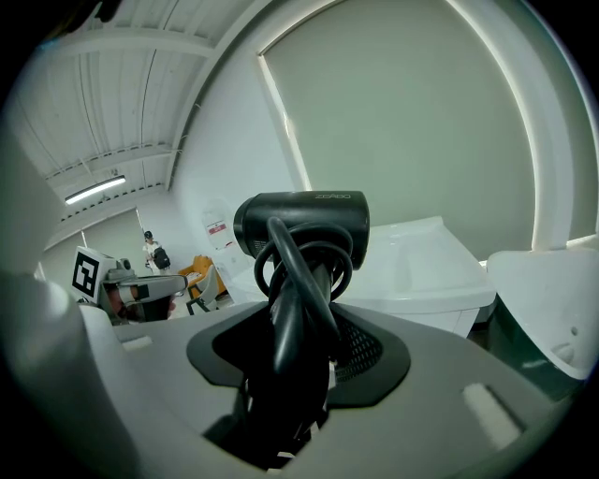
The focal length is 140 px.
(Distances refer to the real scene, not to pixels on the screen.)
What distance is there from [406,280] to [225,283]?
1.77m

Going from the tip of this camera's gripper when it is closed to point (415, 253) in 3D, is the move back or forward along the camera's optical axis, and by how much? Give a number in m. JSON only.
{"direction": "forward", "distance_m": 0.369}

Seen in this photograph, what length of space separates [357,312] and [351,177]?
34.14 inches

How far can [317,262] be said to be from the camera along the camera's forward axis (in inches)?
4.34

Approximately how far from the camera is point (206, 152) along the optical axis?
4.360ft

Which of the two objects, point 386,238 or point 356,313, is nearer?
point 356,313

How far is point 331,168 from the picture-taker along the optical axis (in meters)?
0.84

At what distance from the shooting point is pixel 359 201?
12.5 centimetres

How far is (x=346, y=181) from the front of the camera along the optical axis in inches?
32.37

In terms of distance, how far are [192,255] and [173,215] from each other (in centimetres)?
118.5

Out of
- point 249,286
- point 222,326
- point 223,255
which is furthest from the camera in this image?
point 223,255

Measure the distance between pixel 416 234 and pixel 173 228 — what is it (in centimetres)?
454.1

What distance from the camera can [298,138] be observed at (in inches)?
34.68

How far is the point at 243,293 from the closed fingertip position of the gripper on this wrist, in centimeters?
69.9

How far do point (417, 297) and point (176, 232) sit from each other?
4482 millimetres

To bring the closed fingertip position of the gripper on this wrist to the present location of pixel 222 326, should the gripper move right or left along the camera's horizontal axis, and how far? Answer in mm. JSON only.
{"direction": "left", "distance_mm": 35}

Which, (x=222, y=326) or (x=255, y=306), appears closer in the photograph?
(x=222, y=326)

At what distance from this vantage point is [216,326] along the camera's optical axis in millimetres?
62

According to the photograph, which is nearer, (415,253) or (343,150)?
(415,253)

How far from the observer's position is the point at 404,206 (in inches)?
26.94

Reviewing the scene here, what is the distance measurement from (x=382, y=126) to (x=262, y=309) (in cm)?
94.6

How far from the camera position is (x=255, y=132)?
2.849ft

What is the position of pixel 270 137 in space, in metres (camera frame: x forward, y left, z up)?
(0.823, 0.203, 0.659)

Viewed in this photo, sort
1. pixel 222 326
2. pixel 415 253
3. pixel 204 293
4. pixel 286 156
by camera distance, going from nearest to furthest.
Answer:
1. pixel 222 326
2. pixel 415 253
3. pixel 286 156
4. pixel 204 293

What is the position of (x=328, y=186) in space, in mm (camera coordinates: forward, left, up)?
(901, -183, 331)

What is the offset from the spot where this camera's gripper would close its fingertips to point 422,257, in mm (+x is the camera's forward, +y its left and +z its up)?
(328, -469, -28)

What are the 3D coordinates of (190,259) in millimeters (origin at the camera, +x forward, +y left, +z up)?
(3193, 2933, -620)
